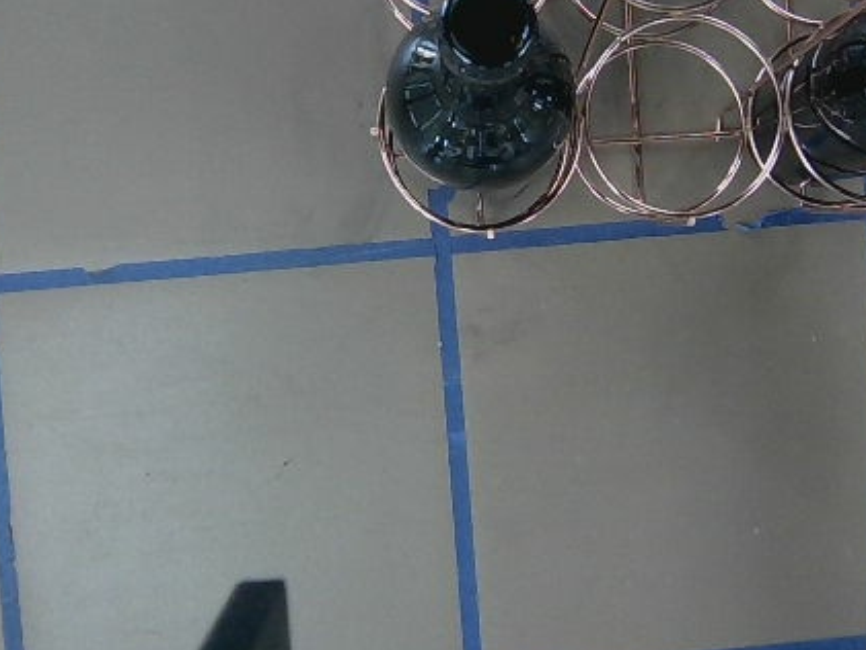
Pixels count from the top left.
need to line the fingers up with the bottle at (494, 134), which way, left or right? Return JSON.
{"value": "left"}

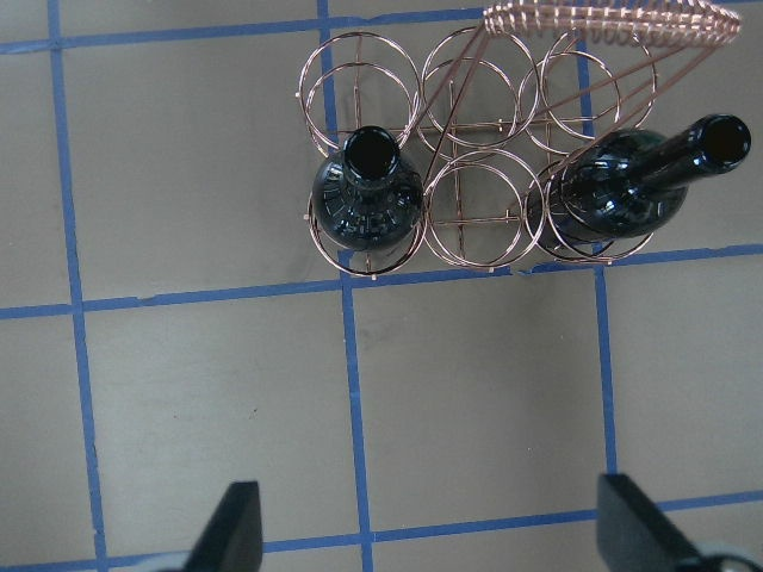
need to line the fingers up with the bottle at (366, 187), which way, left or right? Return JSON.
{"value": "left"}

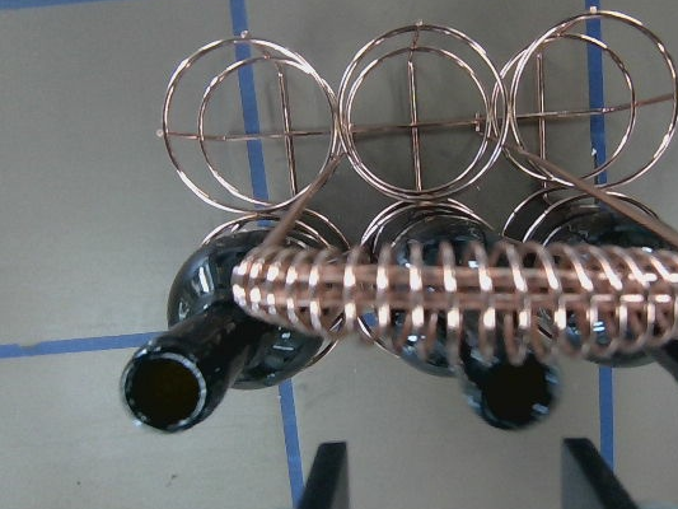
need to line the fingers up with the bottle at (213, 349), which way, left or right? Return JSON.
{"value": "left"}

